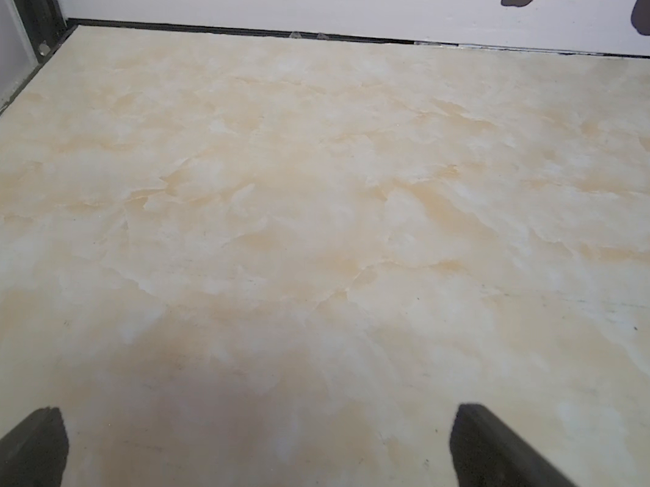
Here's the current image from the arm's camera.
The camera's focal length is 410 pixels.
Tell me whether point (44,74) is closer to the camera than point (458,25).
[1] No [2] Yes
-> 2
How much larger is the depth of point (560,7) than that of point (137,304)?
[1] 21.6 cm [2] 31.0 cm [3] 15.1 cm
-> 1
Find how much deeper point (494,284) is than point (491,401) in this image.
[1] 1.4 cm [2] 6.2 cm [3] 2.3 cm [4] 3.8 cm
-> 4
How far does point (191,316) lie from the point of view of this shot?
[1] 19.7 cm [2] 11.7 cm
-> 1
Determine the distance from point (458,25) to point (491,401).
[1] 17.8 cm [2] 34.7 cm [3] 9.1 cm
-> 2
